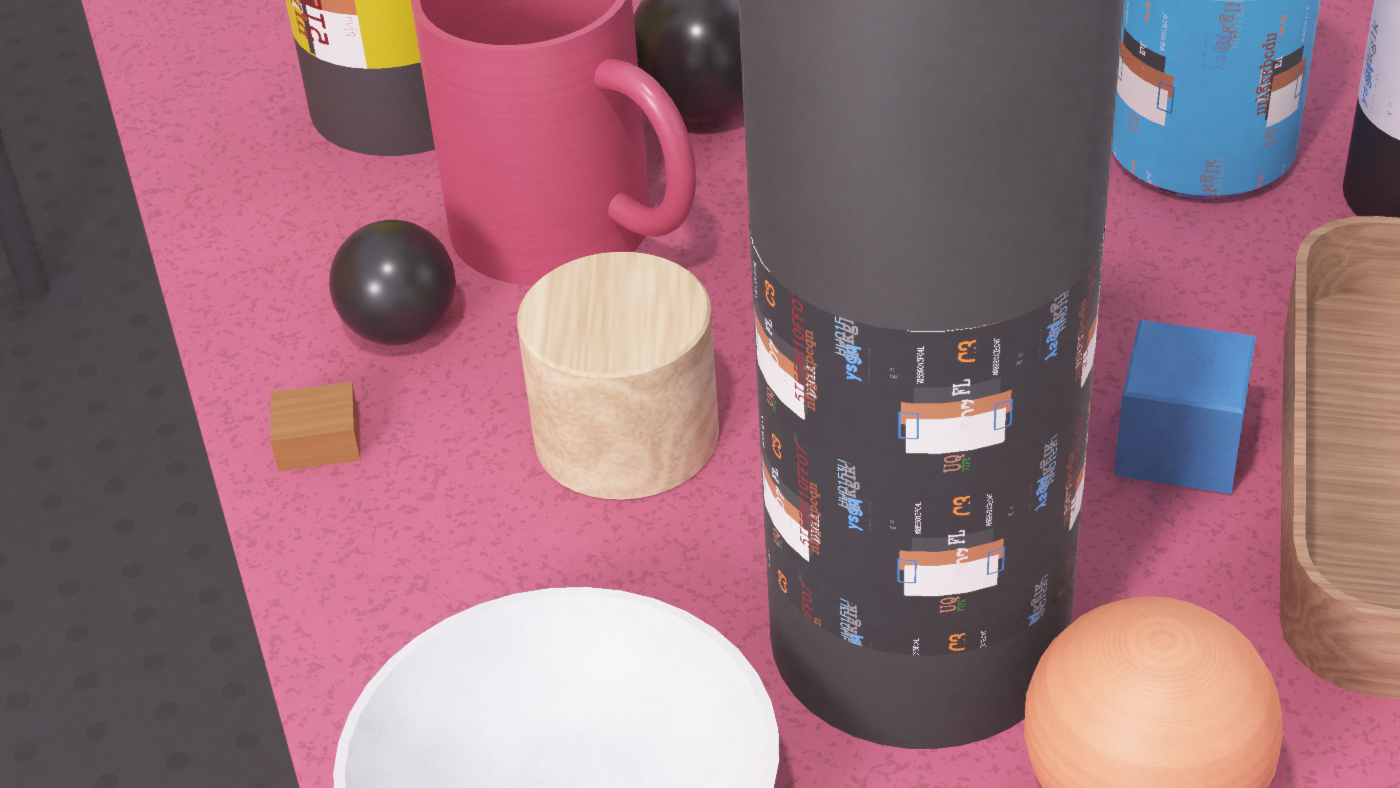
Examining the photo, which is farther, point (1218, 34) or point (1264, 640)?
point (1218, 34)

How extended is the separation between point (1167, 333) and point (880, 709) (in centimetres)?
16.3

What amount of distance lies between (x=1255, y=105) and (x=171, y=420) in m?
1.238

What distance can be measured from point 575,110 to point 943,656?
0.797ft

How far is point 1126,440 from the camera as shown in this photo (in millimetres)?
691

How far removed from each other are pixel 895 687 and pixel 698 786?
0.061 meters

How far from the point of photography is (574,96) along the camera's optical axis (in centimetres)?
74.1

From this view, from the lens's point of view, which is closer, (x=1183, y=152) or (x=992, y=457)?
(x=992, y=457)

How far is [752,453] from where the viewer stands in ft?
2.364

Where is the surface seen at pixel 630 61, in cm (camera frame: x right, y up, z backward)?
(-2.4, 11.3, -75.8)

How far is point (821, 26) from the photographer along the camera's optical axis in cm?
47.9

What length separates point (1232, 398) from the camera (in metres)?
0.674

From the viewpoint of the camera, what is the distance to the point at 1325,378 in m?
0.728

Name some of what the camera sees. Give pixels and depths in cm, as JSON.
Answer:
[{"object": "block", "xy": [314, 426], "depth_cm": 72.1}]

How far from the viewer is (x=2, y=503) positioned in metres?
1.772

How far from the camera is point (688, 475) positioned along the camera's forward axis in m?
0.711

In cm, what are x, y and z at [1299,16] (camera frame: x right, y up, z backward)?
(20.3, 12.8, -75.6)

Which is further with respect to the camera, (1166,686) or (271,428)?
(271,428)
